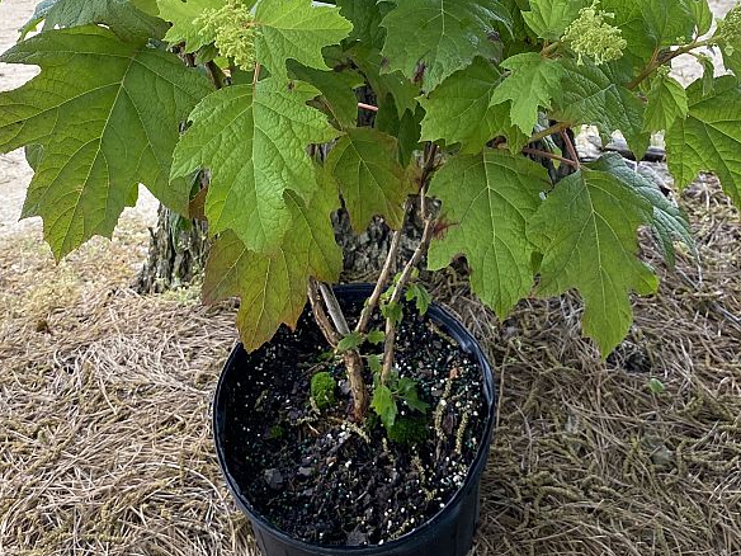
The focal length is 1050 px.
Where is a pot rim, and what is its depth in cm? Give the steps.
Pixel: (423, 527)
Endpoints: (242, 512), (491, 377)
Apparent size = √((491 − 242)² + (512 − 377)²) = 283 px
Real size ≈ 28.2 cm
Depth = focal length × real size ÷ apparent size = 1050 × 28.2 ÷ 283 = 104.6 cm
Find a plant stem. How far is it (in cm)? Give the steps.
Pixel: (400, 293)
Endpoints: (380, 378), (430, 213)
Apparent size = √((430 − 380)² + (378 − 213)²) = 172 px
Real size ≈ 16.8 cm
Depth = focal length × real size ÷ apparent size = 1050 × 16.8 ÷ 172 = 102.6 cm
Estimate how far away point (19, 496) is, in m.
1.195
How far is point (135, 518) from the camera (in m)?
1.178
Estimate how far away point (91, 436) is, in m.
1.267
